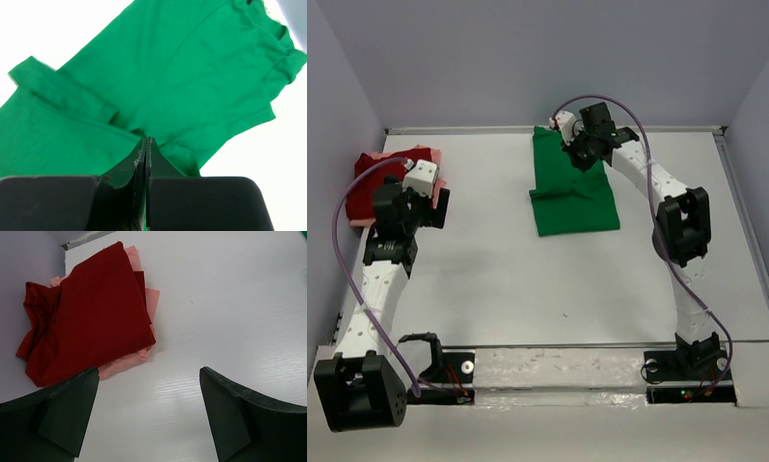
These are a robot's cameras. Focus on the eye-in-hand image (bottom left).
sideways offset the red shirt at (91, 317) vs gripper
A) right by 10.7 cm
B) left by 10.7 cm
B
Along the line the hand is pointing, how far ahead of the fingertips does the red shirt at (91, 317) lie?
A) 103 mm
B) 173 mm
B
